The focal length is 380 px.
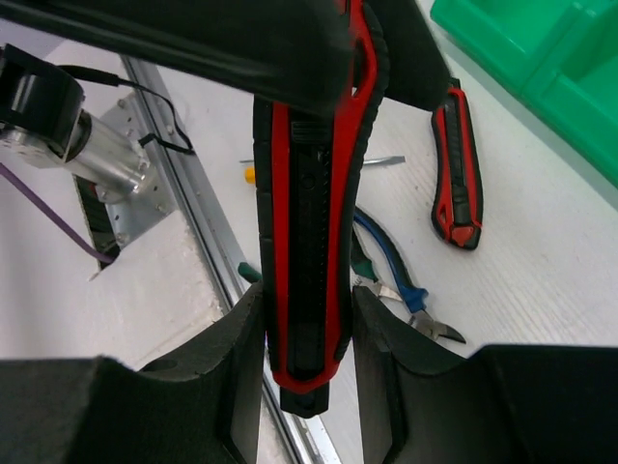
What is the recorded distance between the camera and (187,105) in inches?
18.27

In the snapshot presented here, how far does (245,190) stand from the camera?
397 millimetres

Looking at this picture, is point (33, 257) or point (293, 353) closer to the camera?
point (293, 353)

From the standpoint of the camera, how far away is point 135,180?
1.421ft

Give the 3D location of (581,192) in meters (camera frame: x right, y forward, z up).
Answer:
(0.206, 0.289, 0.032)

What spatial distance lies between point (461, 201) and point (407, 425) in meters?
0.27

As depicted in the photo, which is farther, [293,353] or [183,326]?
[183,326]

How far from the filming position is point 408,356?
7.7 cm

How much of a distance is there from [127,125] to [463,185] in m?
0.41

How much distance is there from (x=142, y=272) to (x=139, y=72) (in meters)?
0.28

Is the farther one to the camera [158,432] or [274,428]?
[274,428]

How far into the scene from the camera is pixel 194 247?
394 mm

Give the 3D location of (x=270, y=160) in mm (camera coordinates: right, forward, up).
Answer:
(-13, 114, 22)

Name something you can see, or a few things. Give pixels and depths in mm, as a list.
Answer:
- red-and-black utility knife (309, 241): 124 mm

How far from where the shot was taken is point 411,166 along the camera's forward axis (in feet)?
1.12

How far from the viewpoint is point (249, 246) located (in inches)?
14.86

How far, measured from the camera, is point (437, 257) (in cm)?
31.2

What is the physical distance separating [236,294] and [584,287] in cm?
28.9
